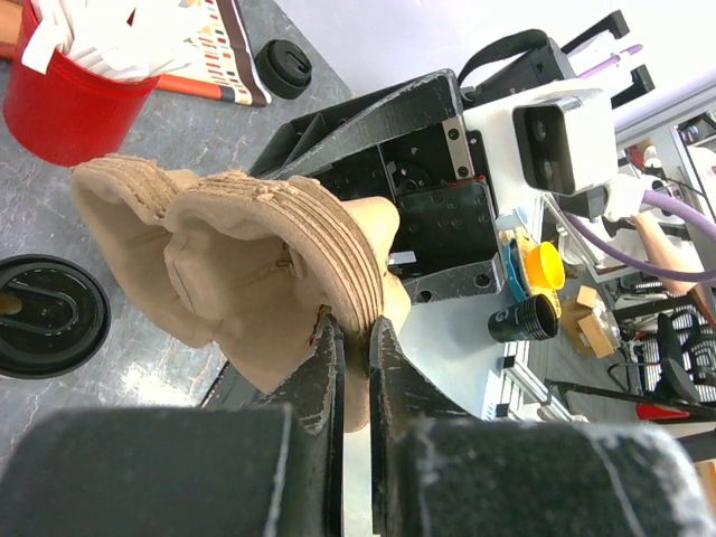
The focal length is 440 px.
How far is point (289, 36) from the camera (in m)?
0.775
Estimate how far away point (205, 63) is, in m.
0.619
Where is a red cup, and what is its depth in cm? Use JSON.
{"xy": [71, 116], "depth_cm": 38.6}
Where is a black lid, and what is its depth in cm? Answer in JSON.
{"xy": [56, 316], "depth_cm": 30.6}
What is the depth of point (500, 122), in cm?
22.1
